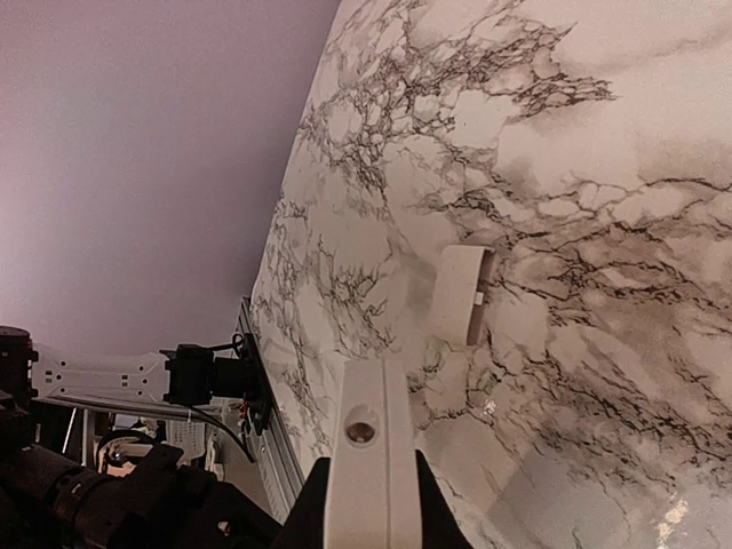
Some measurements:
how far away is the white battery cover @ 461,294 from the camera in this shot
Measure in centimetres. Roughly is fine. 21 centimetres
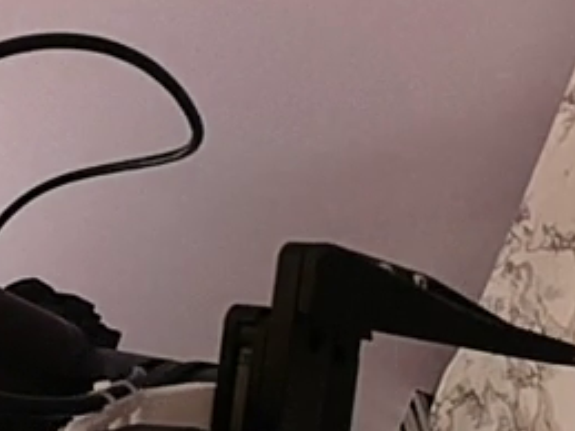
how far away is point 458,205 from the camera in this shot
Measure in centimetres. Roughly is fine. 77 centimetres
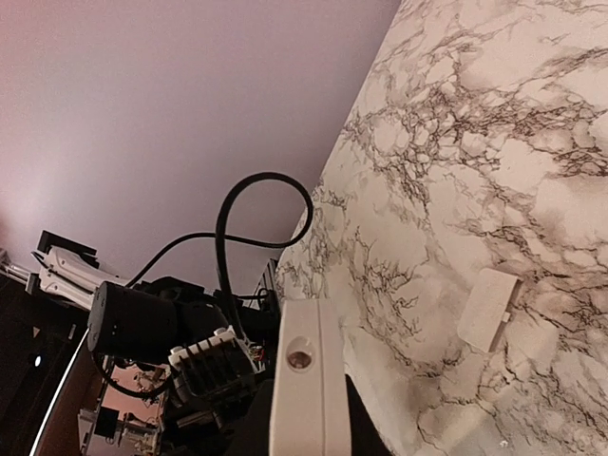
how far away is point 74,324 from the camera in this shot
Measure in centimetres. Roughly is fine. 84 centimetres
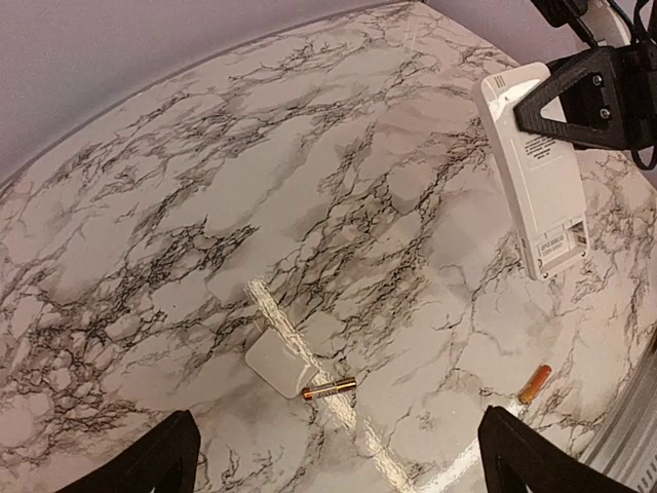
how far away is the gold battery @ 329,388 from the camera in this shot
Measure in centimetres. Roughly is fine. 27 centimetres
